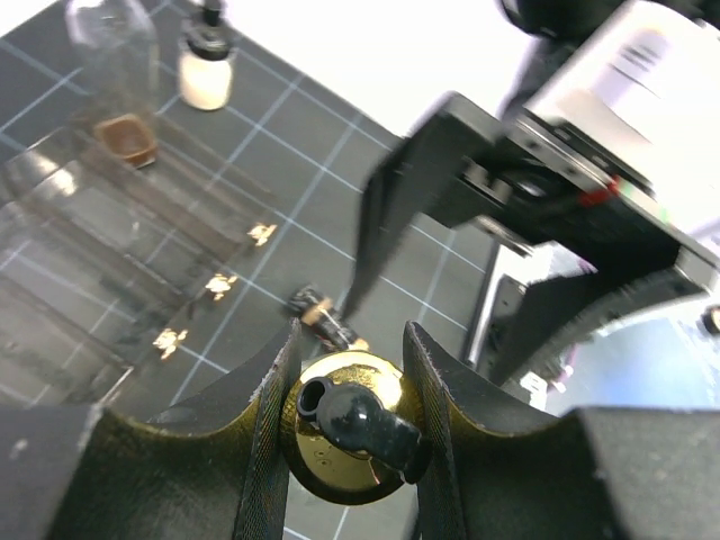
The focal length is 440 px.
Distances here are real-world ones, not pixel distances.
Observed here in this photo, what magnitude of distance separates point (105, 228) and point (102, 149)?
0.093m

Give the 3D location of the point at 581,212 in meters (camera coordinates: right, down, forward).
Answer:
(0.097, -0.027, 0.194)

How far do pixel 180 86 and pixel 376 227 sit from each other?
1.630ft

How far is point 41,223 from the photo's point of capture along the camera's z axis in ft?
1.537

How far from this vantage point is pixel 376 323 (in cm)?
57.6

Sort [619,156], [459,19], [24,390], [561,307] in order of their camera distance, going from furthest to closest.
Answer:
[459,19] > [24,390] > [561,307] > [619,156]

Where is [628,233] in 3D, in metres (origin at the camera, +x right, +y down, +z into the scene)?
(0.117, -0.017, 0.191)

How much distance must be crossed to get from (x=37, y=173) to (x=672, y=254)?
58.2 centimetres

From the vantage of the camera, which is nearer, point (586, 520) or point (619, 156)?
point (586, 520)

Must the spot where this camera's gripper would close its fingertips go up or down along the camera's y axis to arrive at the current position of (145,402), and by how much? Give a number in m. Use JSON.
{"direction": "down", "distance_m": 0.113}

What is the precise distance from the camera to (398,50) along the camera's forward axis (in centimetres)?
67.4

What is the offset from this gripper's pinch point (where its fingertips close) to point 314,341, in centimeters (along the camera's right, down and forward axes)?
(-5.3, 6.5, 38.6)

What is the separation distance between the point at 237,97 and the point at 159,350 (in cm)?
38.2

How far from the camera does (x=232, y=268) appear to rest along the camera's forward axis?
50.1cm

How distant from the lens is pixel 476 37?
618 mm

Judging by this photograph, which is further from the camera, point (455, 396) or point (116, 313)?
point (116, 313)

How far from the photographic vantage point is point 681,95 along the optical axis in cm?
12.2

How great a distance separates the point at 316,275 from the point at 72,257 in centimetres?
27.2

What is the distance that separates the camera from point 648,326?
0.770 m

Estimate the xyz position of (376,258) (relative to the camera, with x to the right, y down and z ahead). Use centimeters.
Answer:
(0.7, -0.7, 20.9)

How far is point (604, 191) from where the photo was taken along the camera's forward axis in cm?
18.0

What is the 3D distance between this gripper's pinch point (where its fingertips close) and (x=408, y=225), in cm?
6.9

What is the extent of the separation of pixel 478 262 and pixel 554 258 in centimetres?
15.7

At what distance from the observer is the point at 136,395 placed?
0.443 meters

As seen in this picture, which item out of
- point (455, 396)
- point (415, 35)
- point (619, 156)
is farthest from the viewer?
point (415, 35)

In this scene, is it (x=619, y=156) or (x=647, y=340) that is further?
(x=647, y=340)

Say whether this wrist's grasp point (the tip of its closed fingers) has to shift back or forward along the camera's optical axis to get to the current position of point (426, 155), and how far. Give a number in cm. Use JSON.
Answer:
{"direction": "forward", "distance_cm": 2.6}
